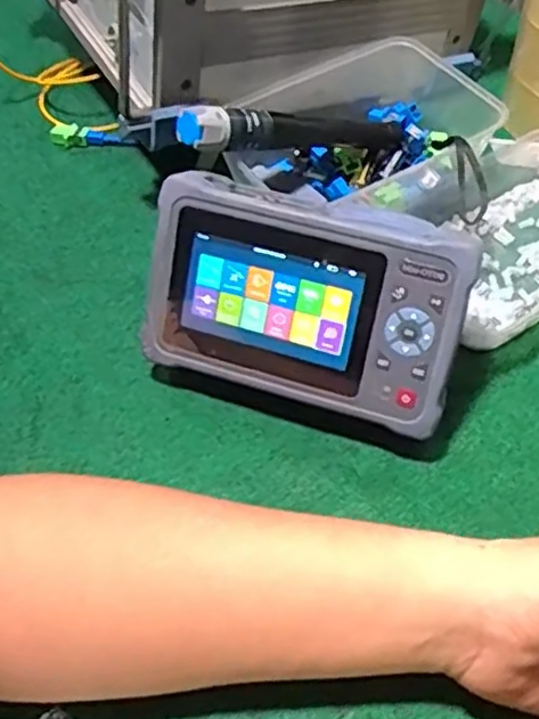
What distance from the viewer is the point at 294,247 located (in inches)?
14.83

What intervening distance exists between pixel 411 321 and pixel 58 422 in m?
0.21

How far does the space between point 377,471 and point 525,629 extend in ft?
0.42

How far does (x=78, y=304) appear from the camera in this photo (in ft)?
1.57

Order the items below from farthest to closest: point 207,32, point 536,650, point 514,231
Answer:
point 514,231, point 207,32, point 536,650

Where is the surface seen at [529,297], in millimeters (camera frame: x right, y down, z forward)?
(165, -39, 458)

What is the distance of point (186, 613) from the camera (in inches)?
11.75

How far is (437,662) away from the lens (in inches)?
12.19

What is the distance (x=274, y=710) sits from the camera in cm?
34.1

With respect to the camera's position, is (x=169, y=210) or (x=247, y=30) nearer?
(x=169, y=210)

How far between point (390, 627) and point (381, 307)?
0.15 meters

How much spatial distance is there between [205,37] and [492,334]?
253 mm

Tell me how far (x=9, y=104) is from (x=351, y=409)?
40.4cm

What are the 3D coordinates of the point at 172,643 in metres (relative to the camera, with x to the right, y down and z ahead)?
(-0.038, 0.111, 0.304)

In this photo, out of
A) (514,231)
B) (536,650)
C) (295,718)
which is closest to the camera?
(536,650)

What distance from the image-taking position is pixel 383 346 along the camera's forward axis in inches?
14.83

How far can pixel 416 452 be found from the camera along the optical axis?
40.7cm

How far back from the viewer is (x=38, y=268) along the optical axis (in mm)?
495

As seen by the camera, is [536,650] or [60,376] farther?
[60,376]

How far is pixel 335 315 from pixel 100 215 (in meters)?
0.22

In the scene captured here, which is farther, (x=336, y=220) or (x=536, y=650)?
(x=336, y=220)

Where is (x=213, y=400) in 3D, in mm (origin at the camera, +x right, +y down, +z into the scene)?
(-32, 23, 431)

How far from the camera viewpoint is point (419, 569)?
304 mm
